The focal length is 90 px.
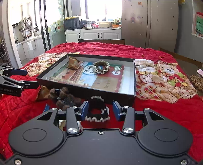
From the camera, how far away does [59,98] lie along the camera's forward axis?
8.73 inches

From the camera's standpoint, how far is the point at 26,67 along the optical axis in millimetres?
433

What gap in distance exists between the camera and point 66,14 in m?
1.910

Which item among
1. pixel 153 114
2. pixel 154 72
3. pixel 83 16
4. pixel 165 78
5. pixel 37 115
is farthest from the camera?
pixel 83 16

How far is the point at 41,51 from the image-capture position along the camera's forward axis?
228.6 centimetres

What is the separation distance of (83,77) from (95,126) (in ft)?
0.609

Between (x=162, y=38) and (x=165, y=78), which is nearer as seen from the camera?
(x=165, y=78)

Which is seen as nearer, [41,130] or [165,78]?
[41,130]

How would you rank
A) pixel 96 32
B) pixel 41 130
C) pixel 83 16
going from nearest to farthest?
pixel 41 130, pixel 96 32, pixel 83 16

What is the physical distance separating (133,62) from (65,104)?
0.296 metres

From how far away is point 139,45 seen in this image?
1.299 meters

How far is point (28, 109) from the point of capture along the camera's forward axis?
0.681 feet

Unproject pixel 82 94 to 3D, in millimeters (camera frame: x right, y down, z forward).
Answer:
(-48, 39, 239)

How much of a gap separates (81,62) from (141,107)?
31.2 cm

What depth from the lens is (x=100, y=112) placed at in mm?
207

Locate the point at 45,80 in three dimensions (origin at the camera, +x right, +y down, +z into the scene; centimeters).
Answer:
(-17.1, 0.1, 25.9)

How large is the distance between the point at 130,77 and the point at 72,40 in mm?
2088

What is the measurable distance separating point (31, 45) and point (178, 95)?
3.256 metres

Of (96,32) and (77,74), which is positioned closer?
(77,74)

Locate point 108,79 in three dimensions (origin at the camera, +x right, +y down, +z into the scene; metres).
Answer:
(0.026, -0.001, 0.309)

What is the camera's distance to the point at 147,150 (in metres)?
0.035

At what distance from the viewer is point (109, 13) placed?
1.817 m

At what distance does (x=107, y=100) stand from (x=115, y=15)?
2.210 meters
